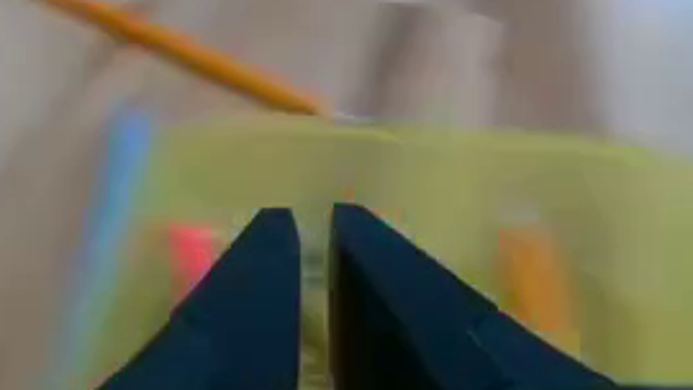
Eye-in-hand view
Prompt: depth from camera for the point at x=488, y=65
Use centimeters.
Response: 31.5

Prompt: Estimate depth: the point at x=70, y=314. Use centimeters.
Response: 21.7

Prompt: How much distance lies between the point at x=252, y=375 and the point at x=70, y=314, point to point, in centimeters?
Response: 16.6

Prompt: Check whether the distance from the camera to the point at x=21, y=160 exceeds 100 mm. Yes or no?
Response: yes

